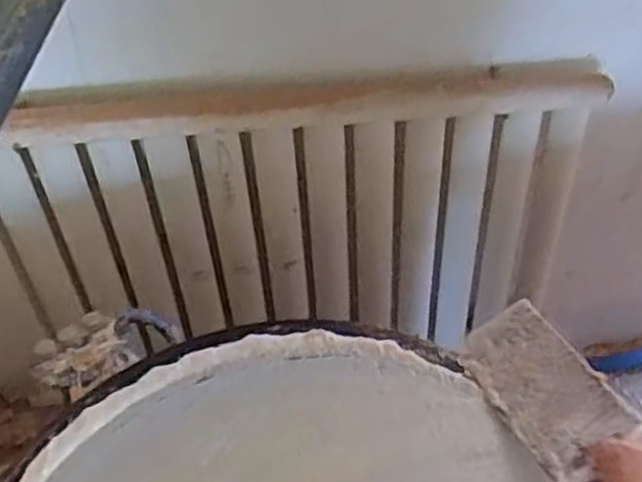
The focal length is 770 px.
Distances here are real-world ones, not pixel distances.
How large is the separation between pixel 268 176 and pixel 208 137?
118 mm

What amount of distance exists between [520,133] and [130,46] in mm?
557

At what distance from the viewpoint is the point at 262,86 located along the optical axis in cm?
114.2

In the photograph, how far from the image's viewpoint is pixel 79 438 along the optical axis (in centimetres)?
77.4

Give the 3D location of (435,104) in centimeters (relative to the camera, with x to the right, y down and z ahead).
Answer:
(16.7, -19.6, 111.9)

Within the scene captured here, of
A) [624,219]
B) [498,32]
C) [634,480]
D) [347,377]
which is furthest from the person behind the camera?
[624,219]

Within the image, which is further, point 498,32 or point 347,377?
point 498,32

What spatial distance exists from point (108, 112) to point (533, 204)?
0.653 m

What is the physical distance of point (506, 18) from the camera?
41.95 inches

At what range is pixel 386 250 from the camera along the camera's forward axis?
4.192 ft

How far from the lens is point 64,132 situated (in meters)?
1.081

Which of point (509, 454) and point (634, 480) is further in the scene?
point (509, 454)

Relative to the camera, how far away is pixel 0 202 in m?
1.161

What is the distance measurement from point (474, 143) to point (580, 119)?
0.159m

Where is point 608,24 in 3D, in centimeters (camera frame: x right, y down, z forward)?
(42.1, -31.7, 111.2)

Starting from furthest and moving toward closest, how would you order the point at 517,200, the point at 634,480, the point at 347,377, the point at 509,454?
the point at 517,200 > the point at 347,377 > the point at 509,454 > the point at 634,480

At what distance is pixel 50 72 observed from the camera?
1.057 m

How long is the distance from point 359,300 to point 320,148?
310 mm

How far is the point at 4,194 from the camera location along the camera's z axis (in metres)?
1.152

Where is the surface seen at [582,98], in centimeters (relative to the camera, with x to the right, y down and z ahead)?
(37.4, -20.3, 108.3)

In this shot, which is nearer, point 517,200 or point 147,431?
point 147,431

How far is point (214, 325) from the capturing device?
131.6 centimetres

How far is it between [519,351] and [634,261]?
0.799 meters
